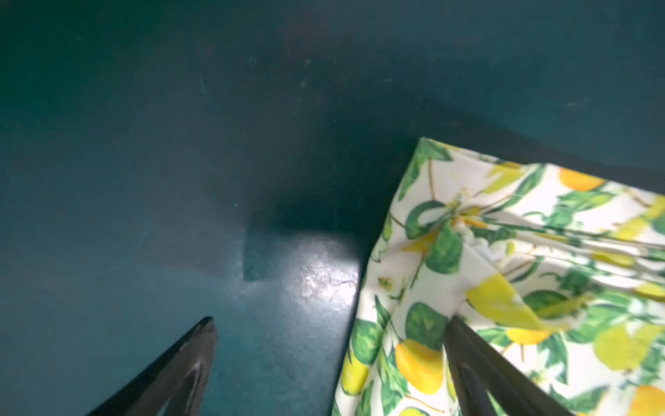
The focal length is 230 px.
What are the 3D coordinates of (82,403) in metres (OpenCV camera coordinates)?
(-0.148, 0.114, 0.140)

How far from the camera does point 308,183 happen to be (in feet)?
0.32

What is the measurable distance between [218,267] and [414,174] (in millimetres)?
96

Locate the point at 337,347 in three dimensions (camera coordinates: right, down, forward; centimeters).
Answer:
(0.5, 7.1, 12.1)

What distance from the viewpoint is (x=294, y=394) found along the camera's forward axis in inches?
5.15

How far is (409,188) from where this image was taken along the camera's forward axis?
0.09 meters

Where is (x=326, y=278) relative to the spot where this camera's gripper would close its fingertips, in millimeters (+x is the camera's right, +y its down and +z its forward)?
(0, -17, 16)

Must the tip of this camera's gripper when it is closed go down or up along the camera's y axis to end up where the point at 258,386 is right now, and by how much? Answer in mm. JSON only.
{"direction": "down", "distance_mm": 46}

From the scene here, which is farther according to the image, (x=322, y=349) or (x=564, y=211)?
(x=322, y=349)

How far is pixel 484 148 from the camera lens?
9.2 cm

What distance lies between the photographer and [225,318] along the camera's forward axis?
11.9 cm

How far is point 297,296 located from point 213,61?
0.329ft

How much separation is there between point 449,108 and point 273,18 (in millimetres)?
71

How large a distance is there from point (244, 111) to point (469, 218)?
0.310ft

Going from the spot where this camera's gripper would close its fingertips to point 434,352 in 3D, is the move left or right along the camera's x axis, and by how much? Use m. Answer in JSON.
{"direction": "right", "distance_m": 0.040}

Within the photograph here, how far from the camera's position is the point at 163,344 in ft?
0.41

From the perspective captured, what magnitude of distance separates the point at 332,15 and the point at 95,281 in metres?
0.16

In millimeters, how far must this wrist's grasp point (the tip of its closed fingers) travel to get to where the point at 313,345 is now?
34

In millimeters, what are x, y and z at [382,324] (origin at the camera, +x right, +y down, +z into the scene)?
(23, 50, 101)

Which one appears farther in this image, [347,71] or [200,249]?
[200,249]

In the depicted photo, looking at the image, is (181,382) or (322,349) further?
(322,349)

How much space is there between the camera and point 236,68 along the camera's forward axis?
8.8 centimetres

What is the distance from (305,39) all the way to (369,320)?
0.354ft

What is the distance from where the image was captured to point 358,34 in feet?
0.27

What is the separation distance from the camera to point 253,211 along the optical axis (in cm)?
10.3
